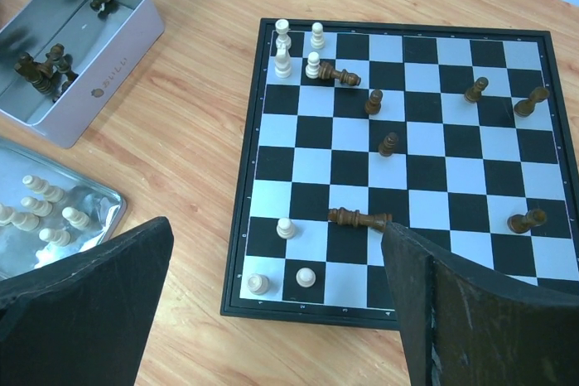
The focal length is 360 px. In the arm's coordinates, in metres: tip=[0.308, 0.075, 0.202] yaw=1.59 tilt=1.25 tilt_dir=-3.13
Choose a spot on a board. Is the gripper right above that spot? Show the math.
Board: pixel (480, 166)
Spot straight below the gripper: (284, 277)
Error right in the picture ≈ 0.184 m
Error up in the picture ≈ 0.099 m
Picture right, in the arm's axes = (cos(yaw), sin(yaw)) = (cos(1.59), sin(1.59)) = (-0.019, 1.000)
Picture up, in the arm's axes = (-sin(yaw), cos(yaw)) = (-1.000, -0.019)
Move = error right × picture right + error up × picture up = 0.184 × (-0.019, 1.000) + 0.099 × (-1.000, -0.019) = (-0.102, 0.182) m
New position = tip + move = (0.308, 0.075) + (-0.102, 0.182) = (0.206, 0.257) m
Length of the move = √((-0.102)² + 0.182²) = 0.209 m
Lined up (within 0.02 m)? 0.209 ≥ 0.02, so no
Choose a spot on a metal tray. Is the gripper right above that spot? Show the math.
Metal tray: pixel (4, 251)
Spot straight below the gripper: (284, 277)
Error right in the picture ≈ -0.271 m
Error up in the picture ≈ 0.027 m
Picture right, in the arm's axes = (cos(yaw), sin(yaw)) = (cos(1.59), sin(1.59)) = (-0.019, 1.000)
Picture up, in the arm's axes = (-sin(yaw), cos(yaw)) = (-1.000, -0.019)
Move = error right × picture right + error up × picture up = -0.271 × (-0.019, 1.000) + 0.027 × (-1.000, -0.019) = (-0.022, -0.272) m
New position = tip + move = (0.308, 0.075) + (-0.022, -0.272) = (0.286, -0.197) m
Length of the move = √((-0.022)² + (-0.272)²) = 0.273 m
Lined up (within 0.02 m)? 0.273 ≥ 0.02, so no
